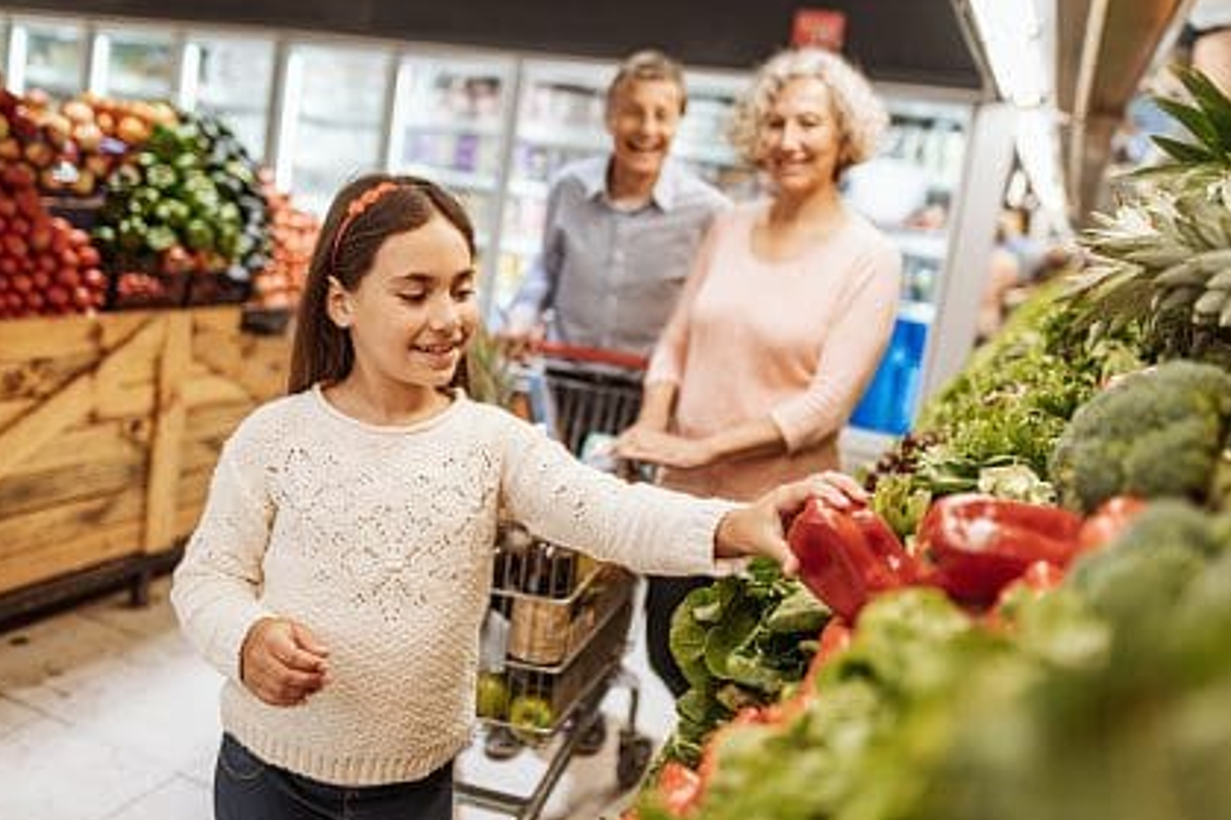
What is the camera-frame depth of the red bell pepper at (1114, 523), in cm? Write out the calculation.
Edges: (1077, 551), (1133, 497)
Physical span across the view ≈ 5.8 cm
Apparent span = √((1133 − 1077)² + (551 − 497)²) = 78 px
Focal length ≈ 1120 px
Depth = focal length × physical span / apparent span = 1120 × 5.8 / 78 = 83.3 cm
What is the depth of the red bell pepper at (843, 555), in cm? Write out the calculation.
Edges: (807, 501), (876, 597)
Physical span across the view ≈ 11.8 cm
Apparent span = √((876 − 807)² + (597 − 501)²) = 118 px
Depth = focal length × physical span / apparent span = 1120 × 11.8 / 118 = 112.0 cm
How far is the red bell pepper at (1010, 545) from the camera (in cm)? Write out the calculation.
Edges: (918, 543), (1077, 543)
Physical span across the view ≈ 13.0 cm
Apparent span = 1077 − 918 = 159 px
Depth = focal length × physical span / apparent span = 1120 × 13.0 / 159 = 91.6 cm
